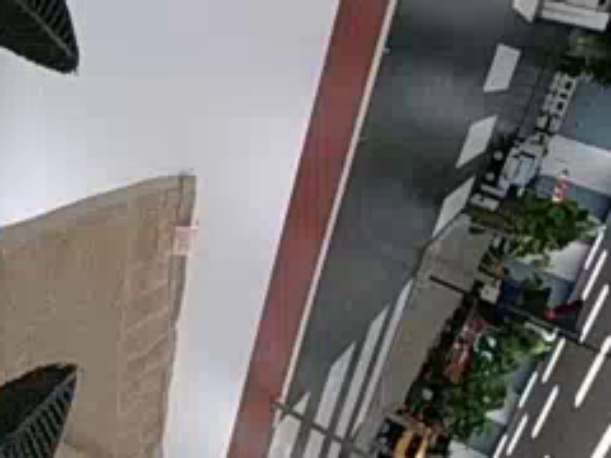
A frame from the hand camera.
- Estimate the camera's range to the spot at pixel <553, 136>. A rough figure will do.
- 533 in
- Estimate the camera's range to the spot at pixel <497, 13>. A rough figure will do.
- 210 in
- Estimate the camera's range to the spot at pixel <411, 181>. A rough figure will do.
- 188 in
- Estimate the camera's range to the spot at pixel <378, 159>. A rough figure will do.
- 146 in
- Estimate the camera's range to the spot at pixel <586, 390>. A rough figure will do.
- 323 in
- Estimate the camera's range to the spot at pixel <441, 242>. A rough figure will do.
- 293 in
